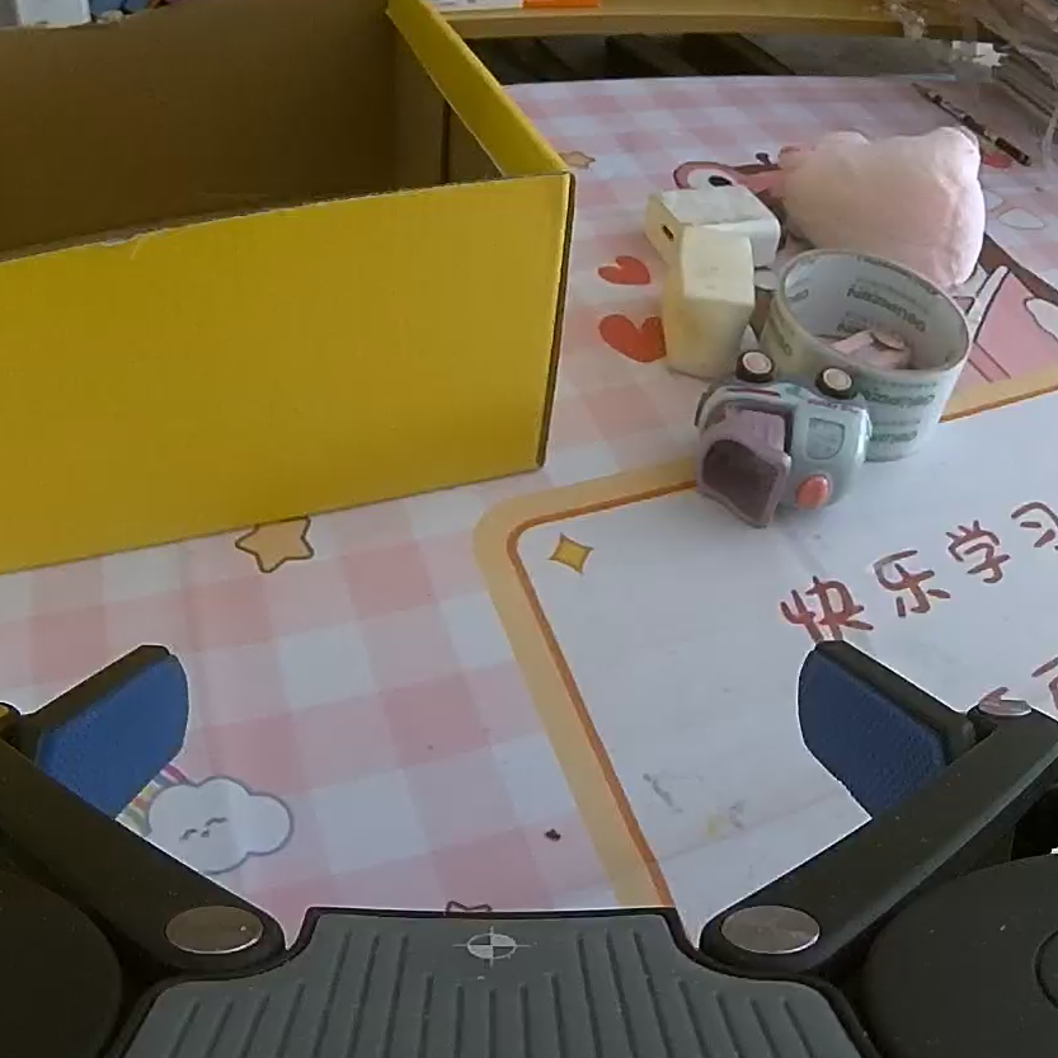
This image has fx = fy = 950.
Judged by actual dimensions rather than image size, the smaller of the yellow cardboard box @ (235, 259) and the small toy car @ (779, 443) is the small toy car.
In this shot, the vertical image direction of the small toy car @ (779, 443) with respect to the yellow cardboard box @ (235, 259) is down.
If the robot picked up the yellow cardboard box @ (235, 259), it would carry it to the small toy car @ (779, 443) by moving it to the right in the frame.
